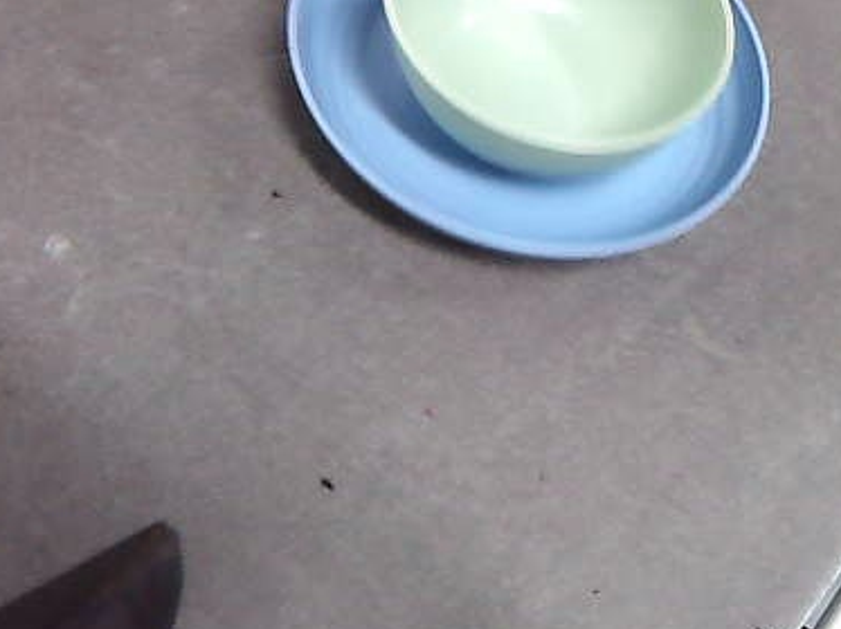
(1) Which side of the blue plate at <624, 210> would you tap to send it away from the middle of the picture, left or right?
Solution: left
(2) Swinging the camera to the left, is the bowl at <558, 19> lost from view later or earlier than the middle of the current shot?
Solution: earlier
